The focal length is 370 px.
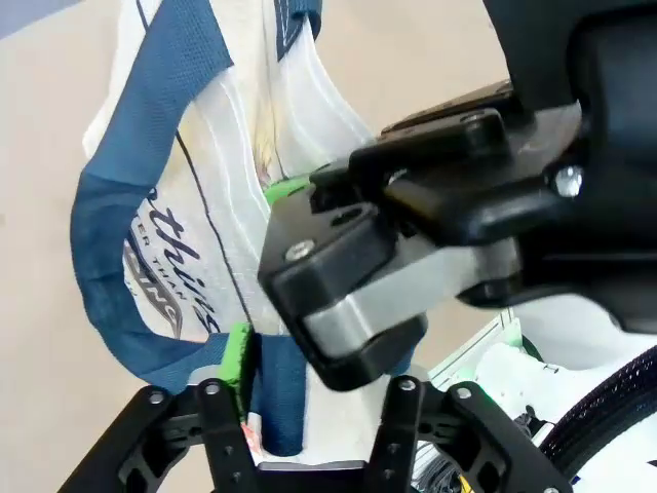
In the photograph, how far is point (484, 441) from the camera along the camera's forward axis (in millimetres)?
84

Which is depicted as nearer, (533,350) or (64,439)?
(64,439)

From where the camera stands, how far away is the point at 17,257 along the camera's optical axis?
0.906 ft

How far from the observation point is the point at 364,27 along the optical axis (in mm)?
424

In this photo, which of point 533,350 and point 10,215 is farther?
point 533,350

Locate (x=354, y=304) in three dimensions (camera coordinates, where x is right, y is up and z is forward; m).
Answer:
(0.004, -0.009, 0.062)

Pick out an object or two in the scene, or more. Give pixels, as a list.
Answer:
- navy strap (279,406)

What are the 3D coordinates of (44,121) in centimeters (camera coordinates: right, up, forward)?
(-28.3, 13.0, 27.7)

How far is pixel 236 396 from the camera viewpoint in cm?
10.1

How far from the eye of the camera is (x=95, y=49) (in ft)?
0.953

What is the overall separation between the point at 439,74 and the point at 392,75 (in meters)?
0.089

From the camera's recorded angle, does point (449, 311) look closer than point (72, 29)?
No

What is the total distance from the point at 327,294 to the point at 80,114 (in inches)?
14.50

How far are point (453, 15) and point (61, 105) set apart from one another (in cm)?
56.2

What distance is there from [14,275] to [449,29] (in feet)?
2.155

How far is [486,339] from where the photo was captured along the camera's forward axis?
773 mm

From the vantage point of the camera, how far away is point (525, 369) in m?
0.670

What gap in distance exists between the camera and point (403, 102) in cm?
45.6
